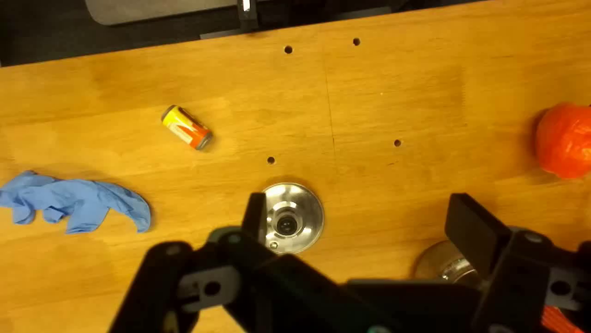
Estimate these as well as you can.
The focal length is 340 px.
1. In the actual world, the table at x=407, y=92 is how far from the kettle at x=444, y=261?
I get 20.9cm.
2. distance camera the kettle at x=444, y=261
It's 41.0cm away.
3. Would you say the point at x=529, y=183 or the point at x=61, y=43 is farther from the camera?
I think the point at x=61, y=43.
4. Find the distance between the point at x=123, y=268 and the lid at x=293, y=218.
It's about 23.8cm.
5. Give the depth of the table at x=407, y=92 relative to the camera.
About 41.3cm from the camera.
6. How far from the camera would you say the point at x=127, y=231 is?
It's 43.6cm away.
